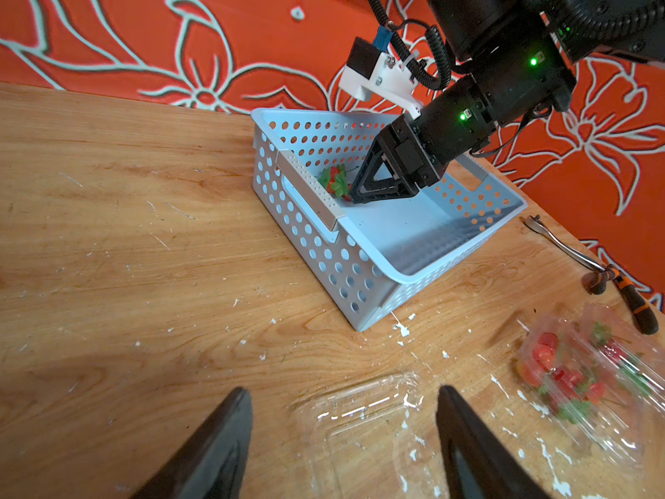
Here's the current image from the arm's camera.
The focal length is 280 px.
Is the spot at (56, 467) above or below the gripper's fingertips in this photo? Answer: below
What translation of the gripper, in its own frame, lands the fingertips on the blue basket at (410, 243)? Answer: 84 mm right, then 73 mm down, then 252 mm forward
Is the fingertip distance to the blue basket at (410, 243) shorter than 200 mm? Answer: no
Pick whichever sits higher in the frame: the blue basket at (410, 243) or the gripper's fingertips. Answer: the blue basket at (410, 243)
